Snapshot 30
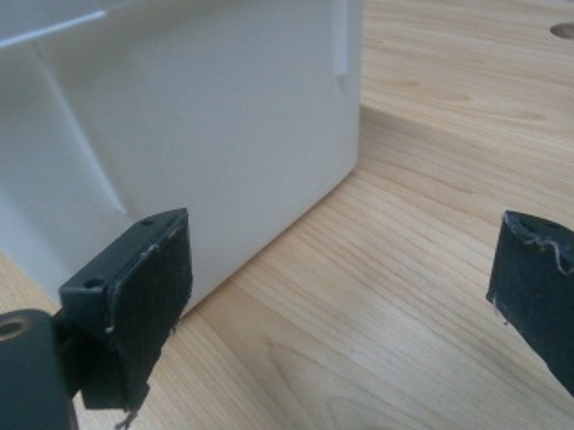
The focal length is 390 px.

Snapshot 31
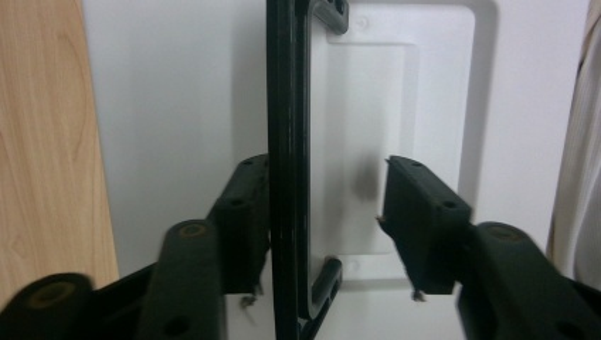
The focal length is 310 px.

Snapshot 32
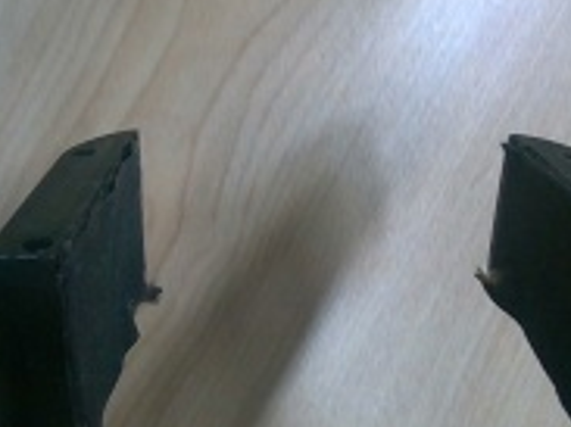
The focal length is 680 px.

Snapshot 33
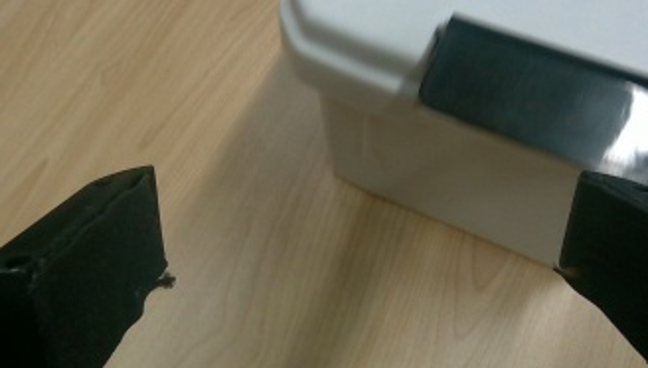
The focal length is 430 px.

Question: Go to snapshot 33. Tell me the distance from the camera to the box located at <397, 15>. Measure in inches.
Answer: Around 5.2 inches.

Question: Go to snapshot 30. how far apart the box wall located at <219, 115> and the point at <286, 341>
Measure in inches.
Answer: About 3.5 inches, straight-line.

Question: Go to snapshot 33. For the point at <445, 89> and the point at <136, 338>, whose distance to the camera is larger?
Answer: The point at <136, 338> is more distant.

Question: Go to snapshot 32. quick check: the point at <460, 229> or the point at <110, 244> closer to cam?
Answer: The point at <110, 244> sits closer.

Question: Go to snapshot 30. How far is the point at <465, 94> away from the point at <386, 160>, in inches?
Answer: My estimate is 3.9 inches.

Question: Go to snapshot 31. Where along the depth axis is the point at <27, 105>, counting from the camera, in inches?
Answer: Depth: 9.6 inches.

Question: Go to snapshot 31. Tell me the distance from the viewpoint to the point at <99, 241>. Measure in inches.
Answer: About 10.6 inches from the camera.

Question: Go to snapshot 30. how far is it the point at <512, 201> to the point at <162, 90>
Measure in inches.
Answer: About 6.8 inches apart.

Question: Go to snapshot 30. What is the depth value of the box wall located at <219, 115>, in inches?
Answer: Somewhere near 5.0 inches.

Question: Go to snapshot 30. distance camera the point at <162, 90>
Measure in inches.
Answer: It's roughly 4.2 inches from the lens.

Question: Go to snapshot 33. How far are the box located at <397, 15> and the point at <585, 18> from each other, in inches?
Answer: About 2.2 inches, straight-line.

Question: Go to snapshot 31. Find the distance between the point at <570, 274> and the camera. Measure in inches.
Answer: Maybe 12.4 inches.

